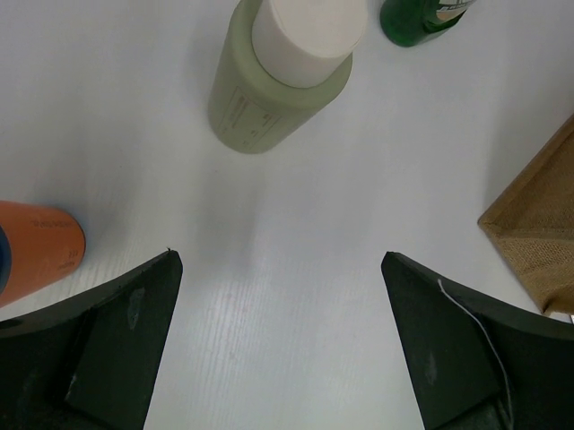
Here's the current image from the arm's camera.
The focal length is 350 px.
Comparing how far the spot at pixel (175, 155) and the spot at pixel (487, 130) are from the camera, the farther is the spot at pixel (487, 130).
Comparing how far the spot at pixel (482, 278) and the spot at pixel (139, 71) are from the camera, the farther is the spot at pixel (482, 278).
Comparing how far the bag at (538, 225) and the spot at pixel (241, 136) are from the camera, the farther is the bag at (538, 225).
Comparing how far the dark green bottle at (417, 18) and the spot at pixel (415, 325) are from the camera, the farther is the dark green bottle at (417, 18).
From the lens, the spot at pixel (495, 132) is about 378 mm away.
